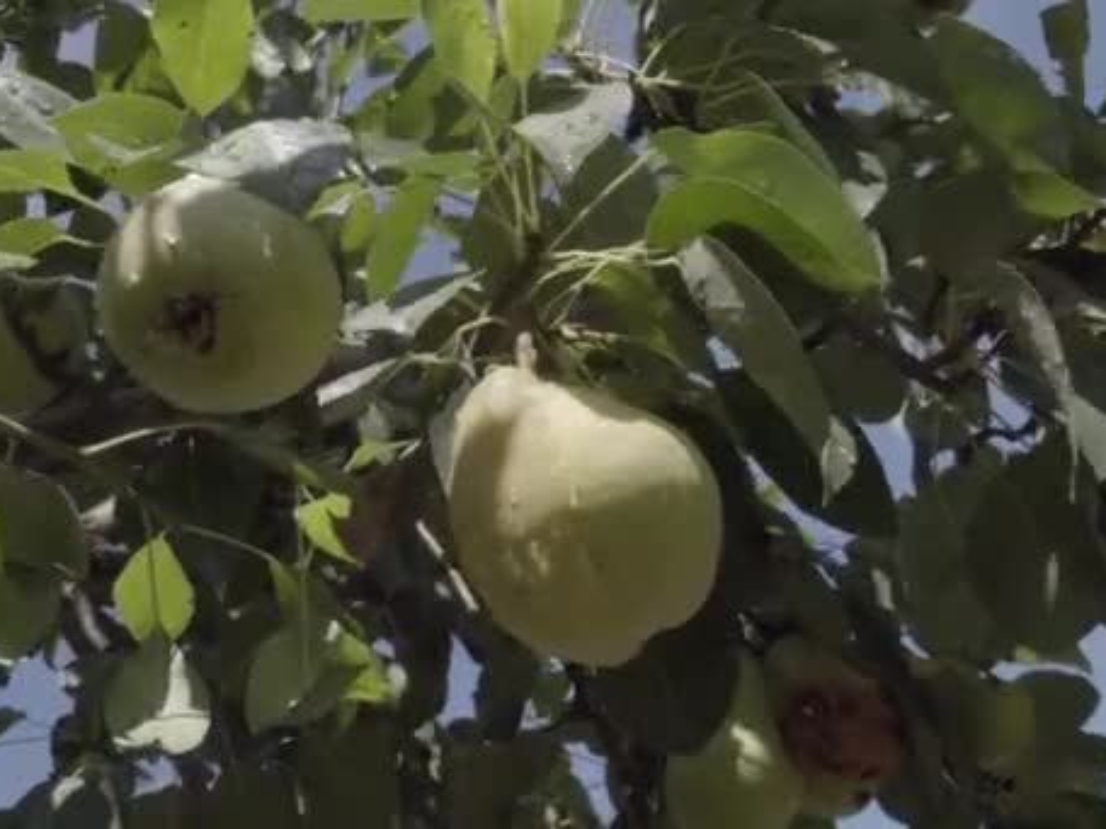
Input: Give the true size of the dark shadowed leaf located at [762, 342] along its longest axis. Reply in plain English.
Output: That's around 72 millimeters.
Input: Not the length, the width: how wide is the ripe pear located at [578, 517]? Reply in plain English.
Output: That'd be about 66 millimeters.
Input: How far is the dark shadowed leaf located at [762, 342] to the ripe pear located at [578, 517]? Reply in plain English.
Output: Approximately 66 millimeters.
